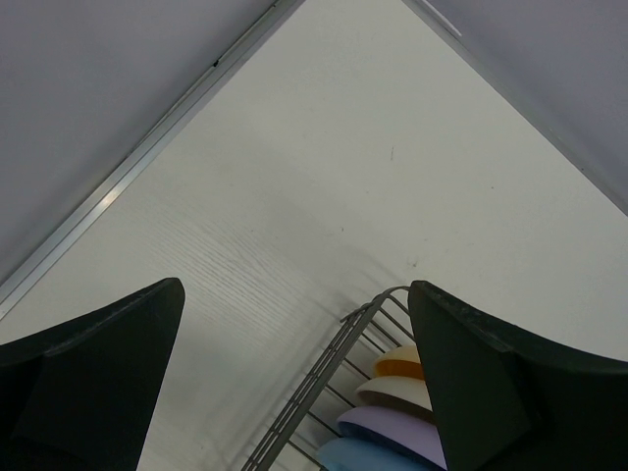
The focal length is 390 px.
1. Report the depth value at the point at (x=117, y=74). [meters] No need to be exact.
0.31 m.
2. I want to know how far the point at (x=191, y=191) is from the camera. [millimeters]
376 mm.
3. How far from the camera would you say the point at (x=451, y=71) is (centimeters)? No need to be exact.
50 cm.
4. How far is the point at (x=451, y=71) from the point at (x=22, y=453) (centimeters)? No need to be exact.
56 cm.
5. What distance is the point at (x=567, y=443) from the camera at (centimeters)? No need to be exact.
6 cm.
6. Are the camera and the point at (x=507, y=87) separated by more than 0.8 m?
No.
